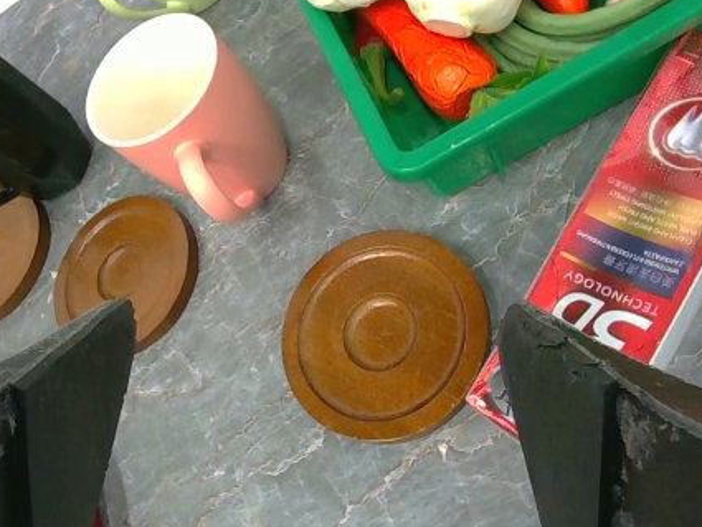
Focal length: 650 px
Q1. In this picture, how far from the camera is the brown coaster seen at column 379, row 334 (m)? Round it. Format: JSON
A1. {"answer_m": 0.33}

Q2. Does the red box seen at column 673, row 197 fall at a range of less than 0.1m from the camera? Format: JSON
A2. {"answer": false}

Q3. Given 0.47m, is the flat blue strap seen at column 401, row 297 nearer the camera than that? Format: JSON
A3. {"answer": null}

